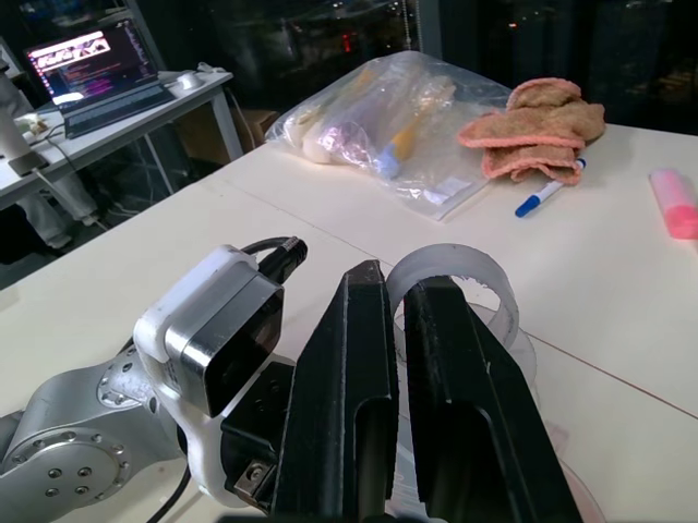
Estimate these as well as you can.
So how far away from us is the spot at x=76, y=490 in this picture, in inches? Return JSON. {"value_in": 8.1}
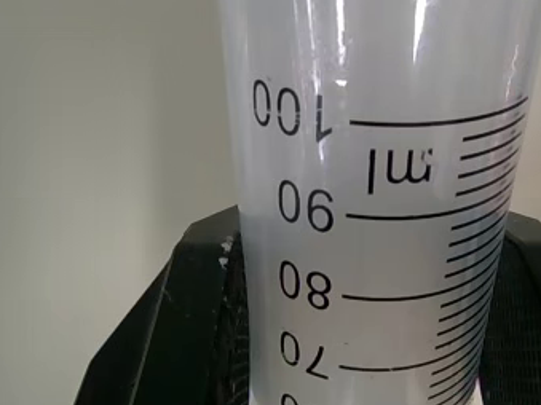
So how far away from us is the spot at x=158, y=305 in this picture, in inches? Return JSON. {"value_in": 2.8}
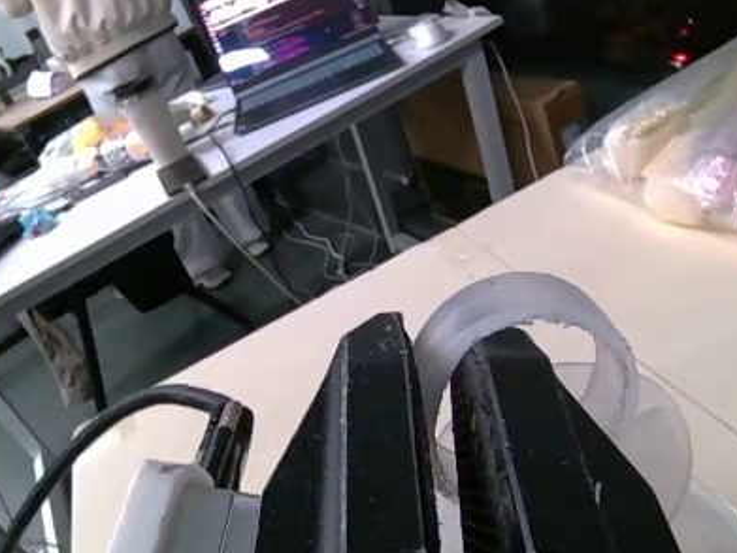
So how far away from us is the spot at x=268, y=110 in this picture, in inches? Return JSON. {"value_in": 59.2}
